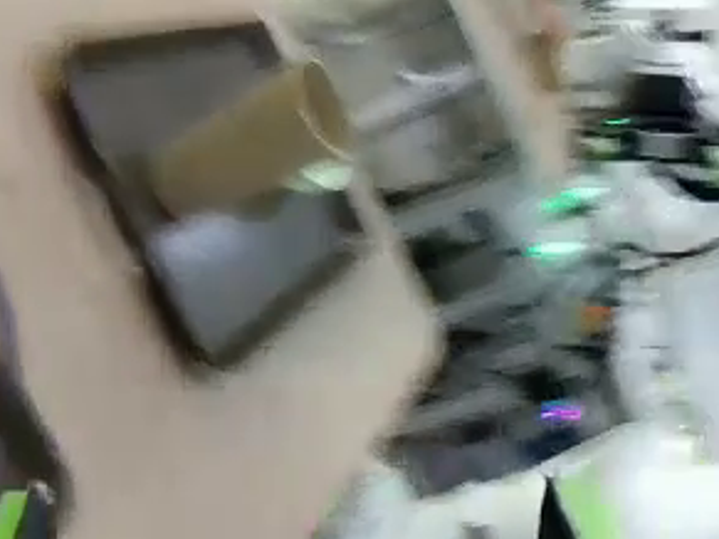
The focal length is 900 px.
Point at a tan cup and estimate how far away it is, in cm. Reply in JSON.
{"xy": [280, 134], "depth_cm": 65.1}
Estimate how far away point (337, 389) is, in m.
0.862
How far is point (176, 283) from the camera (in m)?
0.696
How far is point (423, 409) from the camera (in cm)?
269.5
